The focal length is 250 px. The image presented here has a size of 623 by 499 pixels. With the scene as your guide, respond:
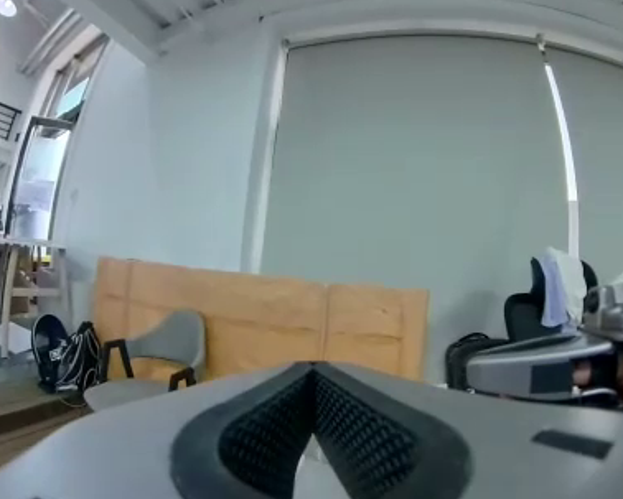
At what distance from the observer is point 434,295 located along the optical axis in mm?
1136

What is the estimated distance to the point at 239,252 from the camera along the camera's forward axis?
1.203 m

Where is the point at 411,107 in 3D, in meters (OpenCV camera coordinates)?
(0.562, -0.791, 1.213)

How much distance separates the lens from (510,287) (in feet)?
3.424

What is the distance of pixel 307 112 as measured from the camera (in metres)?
1.366

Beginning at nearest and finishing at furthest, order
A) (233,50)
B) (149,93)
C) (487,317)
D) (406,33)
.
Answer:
(487,317) → (406,33) → (233,50) → (149,93)

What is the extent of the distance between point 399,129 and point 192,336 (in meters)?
1.508

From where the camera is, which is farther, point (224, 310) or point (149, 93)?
point (149, 93)

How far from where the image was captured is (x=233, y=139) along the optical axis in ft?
4.190

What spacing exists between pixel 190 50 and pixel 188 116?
71.0 cm

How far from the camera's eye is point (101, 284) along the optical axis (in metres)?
1.402

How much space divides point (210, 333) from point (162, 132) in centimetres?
136.8

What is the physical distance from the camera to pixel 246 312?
1.119 metres

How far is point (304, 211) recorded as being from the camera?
132.1 cm

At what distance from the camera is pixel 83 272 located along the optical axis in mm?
1586

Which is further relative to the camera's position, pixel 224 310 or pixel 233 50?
pixel 233 50

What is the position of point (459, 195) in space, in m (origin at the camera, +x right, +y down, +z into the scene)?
(0.747, -0.270, 1.131)

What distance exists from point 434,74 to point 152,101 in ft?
6.575

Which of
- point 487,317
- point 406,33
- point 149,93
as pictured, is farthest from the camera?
point 149,93

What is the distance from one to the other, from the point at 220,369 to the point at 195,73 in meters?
1.922

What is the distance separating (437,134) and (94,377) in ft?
7.948

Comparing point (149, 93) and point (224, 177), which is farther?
point (149, 93)

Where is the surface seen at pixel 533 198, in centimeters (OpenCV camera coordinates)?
(116.1, -25.4, 102.9)
